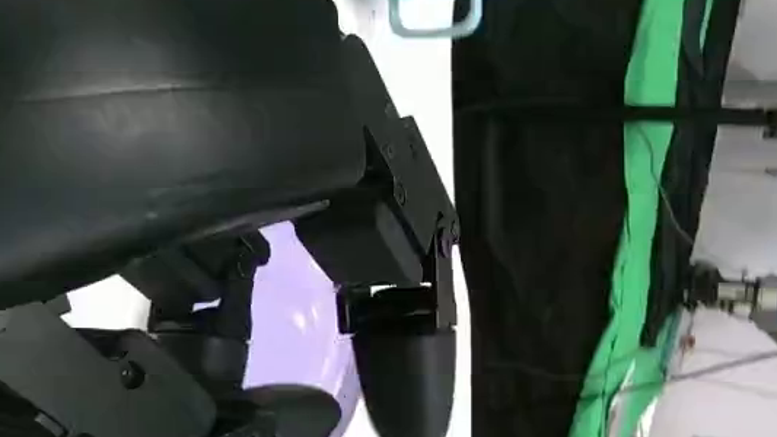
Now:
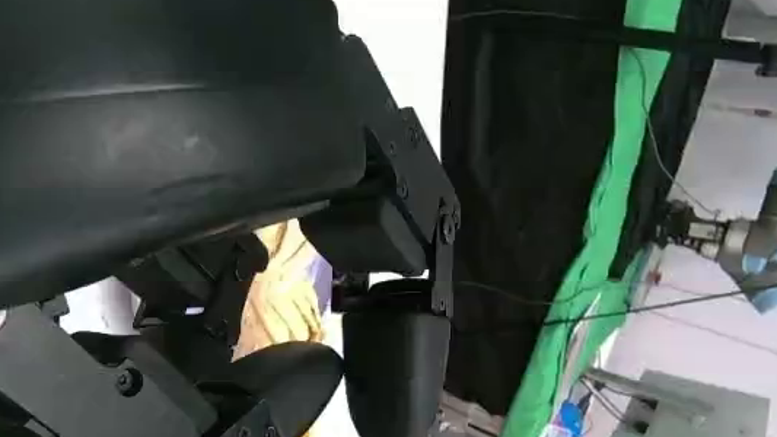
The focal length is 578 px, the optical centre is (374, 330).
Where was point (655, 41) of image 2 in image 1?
[657, 115]
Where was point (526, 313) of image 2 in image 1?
[561, 389]
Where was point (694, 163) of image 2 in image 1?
[712, 226]
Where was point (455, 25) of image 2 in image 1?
[461, 117]
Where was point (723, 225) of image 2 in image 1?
[753, 284]
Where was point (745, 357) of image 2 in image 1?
out of view
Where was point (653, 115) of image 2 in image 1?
[665, 184]
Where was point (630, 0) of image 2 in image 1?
[627, 81]
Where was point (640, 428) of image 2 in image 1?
out of view
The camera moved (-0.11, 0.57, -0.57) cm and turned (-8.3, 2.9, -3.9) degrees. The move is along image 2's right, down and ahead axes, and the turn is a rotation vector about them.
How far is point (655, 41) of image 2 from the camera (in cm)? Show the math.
In image 1: (657, 115)
Lens distortion: small
Without the rotation = (657, 115) rotated by (8.3, -2.9, 3.9) degrees = (656, 41)
Disparity in x = 656 - 655 = 1 px, too small to triangulate
Depth by eye: about 76.8 cm
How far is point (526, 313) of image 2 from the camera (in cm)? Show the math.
In image 1: (561, 389)
Lens distortion: small
Without the rotation = (561, 389) rotated by (8.3, -2.9, 3.9) degrees = (527, 316)
Disparity in y = 316 - 313 = 3 px, too small to triangulate
Depth by eye: about 100.1 cm
